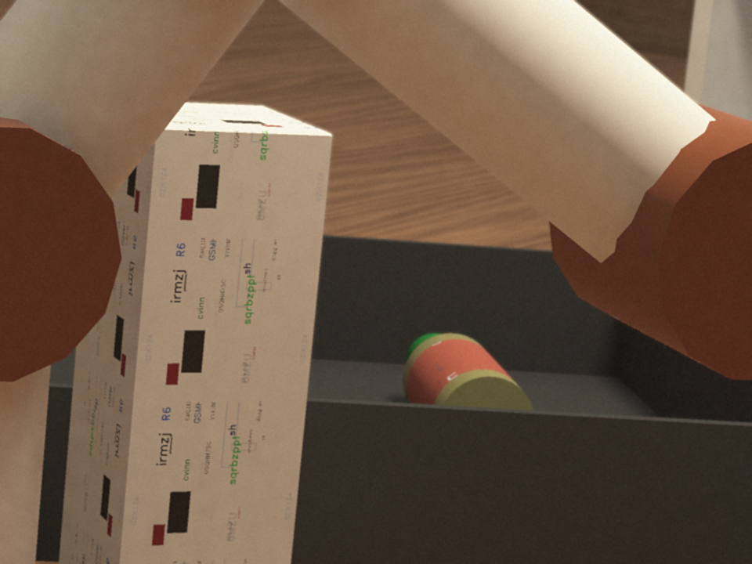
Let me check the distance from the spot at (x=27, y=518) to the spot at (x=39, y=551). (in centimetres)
23.1 centimetres
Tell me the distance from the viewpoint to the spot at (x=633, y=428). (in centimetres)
111.1 centimetres
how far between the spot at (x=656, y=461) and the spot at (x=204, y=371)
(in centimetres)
24.2 centimetres
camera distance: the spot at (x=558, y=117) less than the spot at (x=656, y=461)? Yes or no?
yes
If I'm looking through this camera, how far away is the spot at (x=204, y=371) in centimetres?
96.6 centimetres
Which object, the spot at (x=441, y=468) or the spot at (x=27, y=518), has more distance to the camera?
the spot at (x=441, y=468)
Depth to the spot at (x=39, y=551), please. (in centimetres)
107.7 centimetres
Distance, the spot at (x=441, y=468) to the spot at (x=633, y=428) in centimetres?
8.5 centimetres
